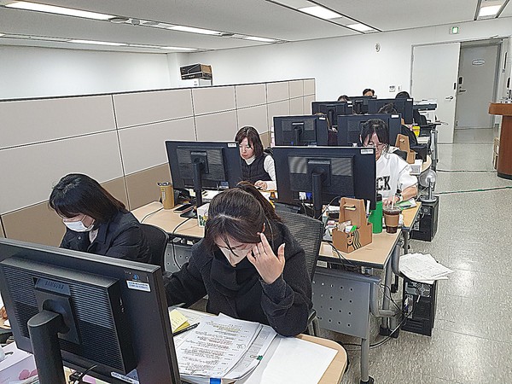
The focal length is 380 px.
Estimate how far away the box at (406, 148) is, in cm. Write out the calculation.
Edge pixels: (398, 134), (412, 163)
Real span ~ 30.7 cm
Span in the image = sqrt((412 - 398)**2 + (163 - 134)**2) = 32 px
Depth = focal length * real span / span in the image = 380 * 30.7 / 32 = 364.6 cm
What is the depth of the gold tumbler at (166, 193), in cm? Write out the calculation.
Edge pixels: (164, 181), (170, 209)
Real span ~ 20.7 cm
Span in the image = sqrt((170 - 164)**2 + (209 - 181)**2) = 29 px
Depth = focal length * real span / span in the image = 380 * 20.7 / 29 = 271.2 cm
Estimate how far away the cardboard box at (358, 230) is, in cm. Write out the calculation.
Edge pixels: (349, 197), (349, 253)
Real span ~ 28.7 cm
Span in the image = 253 - 197 = 56 px
Depth = focal length * real span / span in the image = 380 * 28.7 / 56 = 194.8 cm
